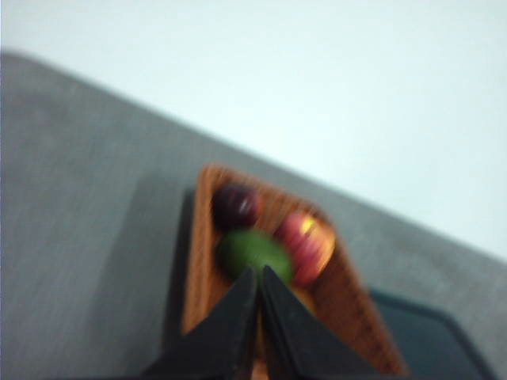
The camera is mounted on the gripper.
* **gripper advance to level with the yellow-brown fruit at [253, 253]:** 204 mm
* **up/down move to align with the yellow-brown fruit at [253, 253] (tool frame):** 111 mm down
